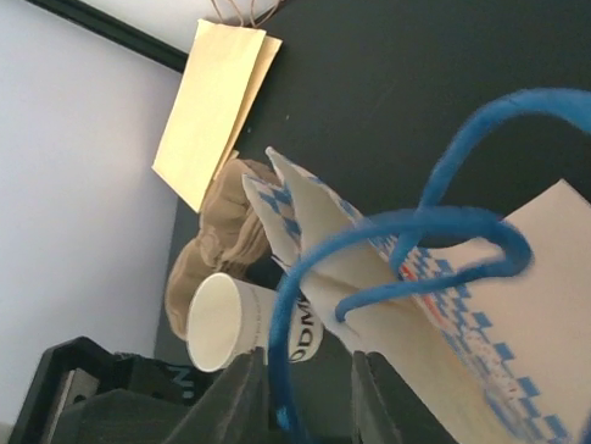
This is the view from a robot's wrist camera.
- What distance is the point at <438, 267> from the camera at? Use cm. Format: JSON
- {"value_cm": 37.0}
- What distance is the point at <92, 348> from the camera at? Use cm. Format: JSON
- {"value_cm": 15.1}
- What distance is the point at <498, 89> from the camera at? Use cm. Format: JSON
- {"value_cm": 39.2}
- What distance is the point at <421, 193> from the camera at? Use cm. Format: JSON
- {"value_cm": 42.8}
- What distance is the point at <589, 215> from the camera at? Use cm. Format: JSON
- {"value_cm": 31.8}
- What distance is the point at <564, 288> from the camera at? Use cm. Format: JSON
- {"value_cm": 31.5}
